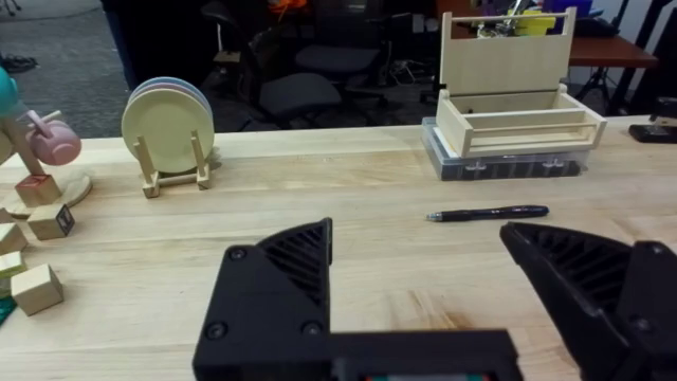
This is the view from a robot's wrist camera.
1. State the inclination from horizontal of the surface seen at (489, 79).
82°.
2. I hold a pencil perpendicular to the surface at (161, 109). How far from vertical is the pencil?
73°.
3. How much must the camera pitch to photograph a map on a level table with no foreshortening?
52°.
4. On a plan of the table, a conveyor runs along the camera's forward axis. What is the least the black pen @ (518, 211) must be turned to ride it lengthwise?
88°.
